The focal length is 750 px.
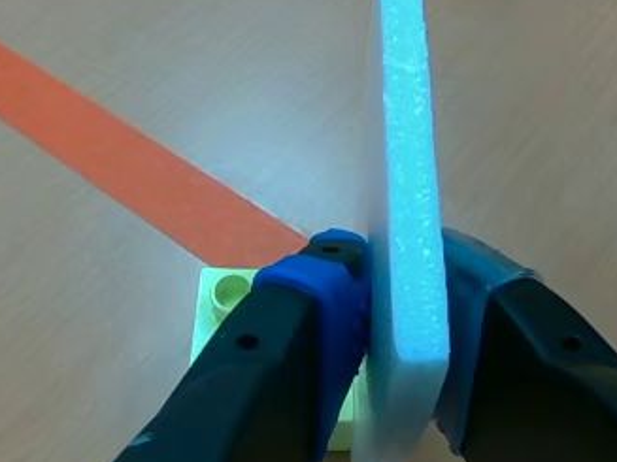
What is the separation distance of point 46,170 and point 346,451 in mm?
108

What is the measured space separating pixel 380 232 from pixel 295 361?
23mm

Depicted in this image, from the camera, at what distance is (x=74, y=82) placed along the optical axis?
0.213m

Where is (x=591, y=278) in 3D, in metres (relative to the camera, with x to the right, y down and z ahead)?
(0.064, 0.011, 0.166)

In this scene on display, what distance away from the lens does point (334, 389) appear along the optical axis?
109mm

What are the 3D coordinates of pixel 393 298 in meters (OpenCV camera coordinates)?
(0.010, 0.008, 0.091)

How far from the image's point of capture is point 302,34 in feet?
0.706

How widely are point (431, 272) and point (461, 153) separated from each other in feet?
0.332

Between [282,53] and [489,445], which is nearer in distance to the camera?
[489,445]

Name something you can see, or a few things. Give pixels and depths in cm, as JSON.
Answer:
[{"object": "small green brick", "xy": [219, 295], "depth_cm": 16.4}]

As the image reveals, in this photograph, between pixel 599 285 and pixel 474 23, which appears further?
pixel 474 23

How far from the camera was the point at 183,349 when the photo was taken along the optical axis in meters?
0.166

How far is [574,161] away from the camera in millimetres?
184

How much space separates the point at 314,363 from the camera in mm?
103

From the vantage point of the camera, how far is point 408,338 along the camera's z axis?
8.8cm

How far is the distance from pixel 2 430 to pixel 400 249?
0.360 feet

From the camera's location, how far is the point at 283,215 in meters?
0.183

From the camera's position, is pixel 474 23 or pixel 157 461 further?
pixel 474 23
